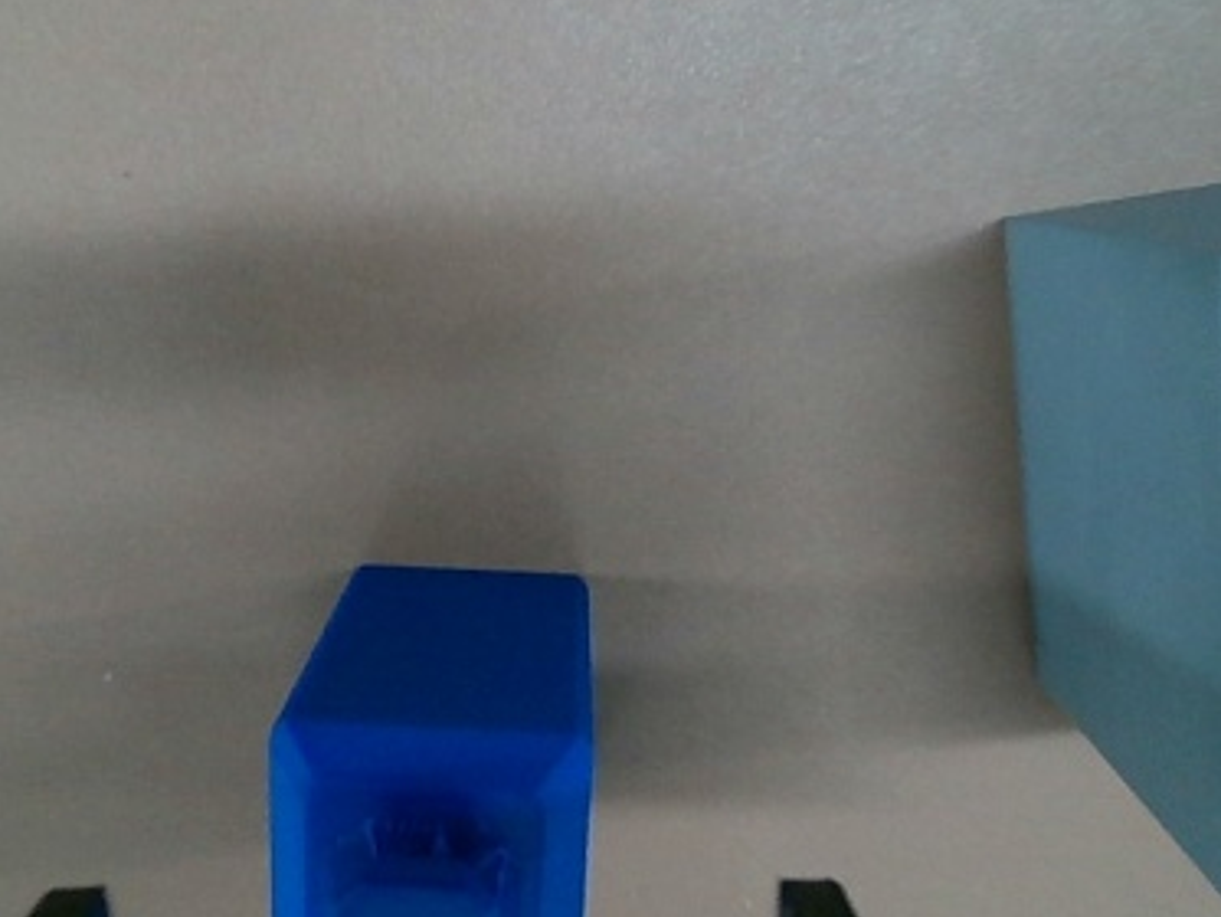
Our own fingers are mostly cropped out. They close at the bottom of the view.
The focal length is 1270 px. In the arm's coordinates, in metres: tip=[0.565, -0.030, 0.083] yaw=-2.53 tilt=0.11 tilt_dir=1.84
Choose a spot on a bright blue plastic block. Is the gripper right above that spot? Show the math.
Bright blue plastic block: at (437, 722)
Spot straight below the gripper: (471, 803)
Gap right in the picture ≈ -0.004 m
Gap up in the picture ≈ 0.010 m
Picture right, in the arm's axes = (cos(yaw), sin(yaw)) = (cos(-2.53), sin(-2.53)) = (-0.819, -0.574)
Picture up, in the arm's axes = (-sin(yaw), cos(yaw)) = (0.574, -0.819)
Move = gap right * picture right + gap up * picture up = -0.004 * (-0.819, -0.574) + 0.010 * (0.574, -0.819) = (0.009, -0.006) m
Goal = tip + move = (0.565, -0.030) + (0.009, -0.006) = (0.574, -0.036) m
Distance to move = sqrt(0.009^2 + (-0.006)^2) = 0.011 m
Lined up (within 0.02 m)? 0.011 < 0.02, so yes
